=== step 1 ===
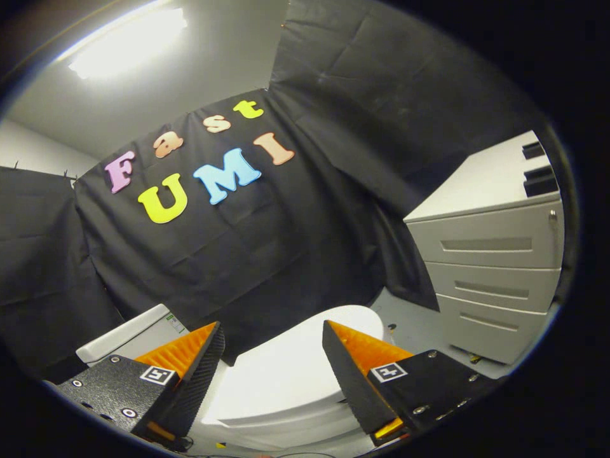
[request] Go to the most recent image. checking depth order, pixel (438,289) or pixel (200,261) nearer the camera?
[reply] pixel (438,289)
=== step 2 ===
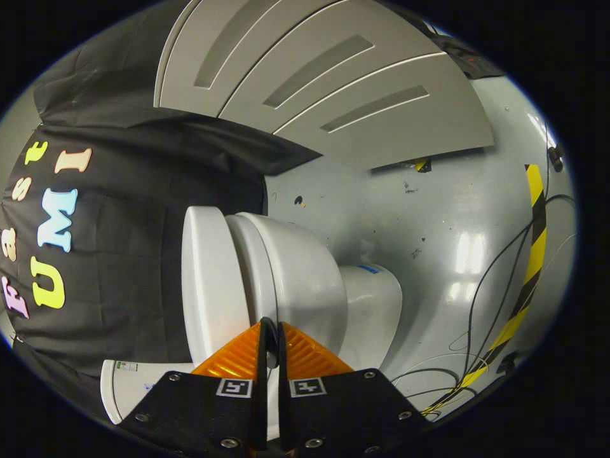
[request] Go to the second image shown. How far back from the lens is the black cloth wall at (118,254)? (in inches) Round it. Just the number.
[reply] 25
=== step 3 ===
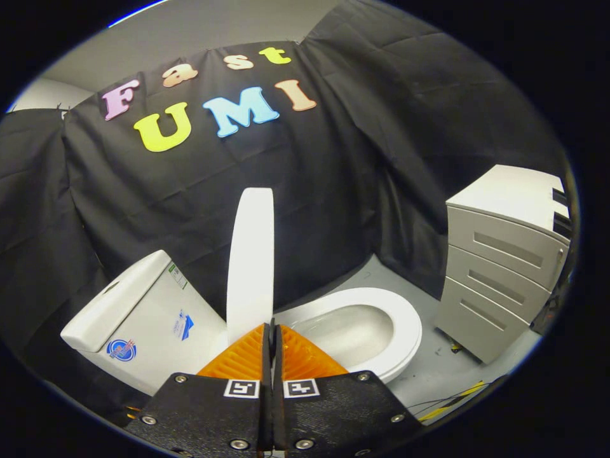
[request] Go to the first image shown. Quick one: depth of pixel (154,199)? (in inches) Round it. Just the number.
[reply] 39
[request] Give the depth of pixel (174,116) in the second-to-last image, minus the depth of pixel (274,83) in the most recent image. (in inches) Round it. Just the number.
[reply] -13
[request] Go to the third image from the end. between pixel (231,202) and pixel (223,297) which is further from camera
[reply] pixel (231,202)
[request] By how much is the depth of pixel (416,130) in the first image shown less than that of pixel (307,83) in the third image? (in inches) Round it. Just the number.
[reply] 12
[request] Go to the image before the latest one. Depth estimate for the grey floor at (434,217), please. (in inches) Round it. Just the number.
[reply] 11
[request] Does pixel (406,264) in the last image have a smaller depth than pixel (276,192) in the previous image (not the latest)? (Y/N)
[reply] N
